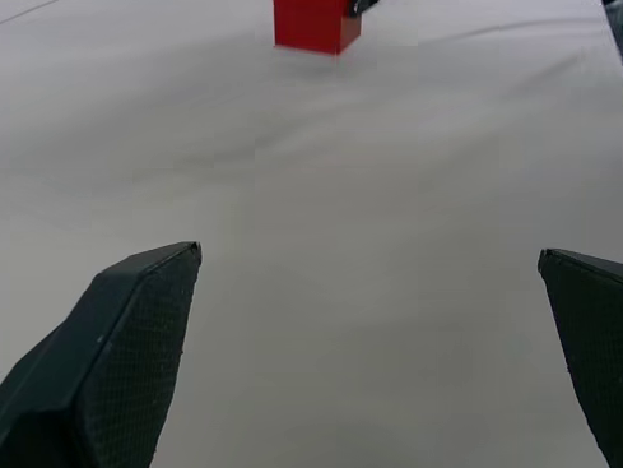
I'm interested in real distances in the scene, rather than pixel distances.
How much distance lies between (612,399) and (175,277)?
0.07 metres

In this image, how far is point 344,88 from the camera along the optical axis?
260 millimetres

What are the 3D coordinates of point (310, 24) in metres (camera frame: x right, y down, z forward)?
(0.000, -0.107, 0.257)

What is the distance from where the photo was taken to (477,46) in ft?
1.02

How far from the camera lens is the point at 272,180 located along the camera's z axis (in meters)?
0.20

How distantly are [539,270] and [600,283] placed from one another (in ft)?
0.07

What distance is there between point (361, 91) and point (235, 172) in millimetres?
90

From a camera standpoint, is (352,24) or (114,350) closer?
(114,350)

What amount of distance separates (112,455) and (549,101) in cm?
26.2

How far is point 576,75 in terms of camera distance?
280 mm

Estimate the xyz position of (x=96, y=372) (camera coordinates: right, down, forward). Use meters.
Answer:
(-0.026, 0.017, 0.061)

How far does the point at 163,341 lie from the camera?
0.08 metres

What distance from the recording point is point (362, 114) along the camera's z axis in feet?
0.79

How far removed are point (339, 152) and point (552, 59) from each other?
0.17 meters

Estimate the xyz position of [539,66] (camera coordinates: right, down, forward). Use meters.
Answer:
(0.135, -0.099, 0.289)

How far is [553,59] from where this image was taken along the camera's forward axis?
29.8 centimetres

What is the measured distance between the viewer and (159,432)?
0.261 feet

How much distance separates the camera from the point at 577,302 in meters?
0.09

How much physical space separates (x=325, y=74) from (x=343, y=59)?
24 mm
